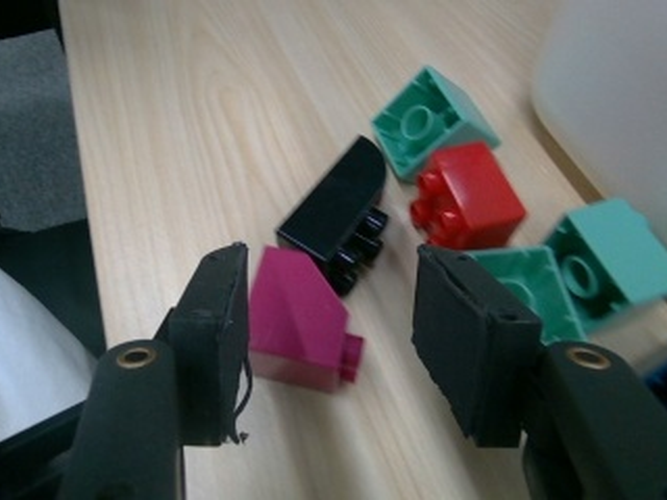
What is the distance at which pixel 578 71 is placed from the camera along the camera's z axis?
16.1 centimetres

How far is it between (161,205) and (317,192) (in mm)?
73

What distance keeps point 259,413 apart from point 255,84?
0.493 ft

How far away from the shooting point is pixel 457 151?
0.499ft

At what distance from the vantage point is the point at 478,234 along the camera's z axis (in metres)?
0.142

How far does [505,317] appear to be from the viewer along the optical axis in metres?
0.072

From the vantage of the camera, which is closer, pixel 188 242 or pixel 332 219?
pixel 332 219

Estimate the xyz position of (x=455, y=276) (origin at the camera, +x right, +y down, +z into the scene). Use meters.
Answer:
(0.022, 0.005, 0.084)

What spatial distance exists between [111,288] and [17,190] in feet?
3.279

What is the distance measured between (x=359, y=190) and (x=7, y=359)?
0.511ft

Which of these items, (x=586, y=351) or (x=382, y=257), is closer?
(x=586, y=351)

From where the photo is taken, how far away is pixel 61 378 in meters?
0.177

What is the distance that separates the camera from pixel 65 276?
24.6cm

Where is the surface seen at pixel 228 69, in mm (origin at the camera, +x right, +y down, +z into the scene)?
(-52, -89, 218)

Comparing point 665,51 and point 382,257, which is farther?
point 382,257

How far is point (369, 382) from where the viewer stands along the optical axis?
0.145 metres

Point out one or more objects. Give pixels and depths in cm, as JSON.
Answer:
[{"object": "red brick", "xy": [467, 194], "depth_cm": 14.3}, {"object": "black brick", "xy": [336, 213], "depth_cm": 13.9}, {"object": "magenta brick", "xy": [299, 317], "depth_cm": 12.3}]

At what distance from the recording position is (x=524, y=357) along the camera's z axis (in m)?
0.072
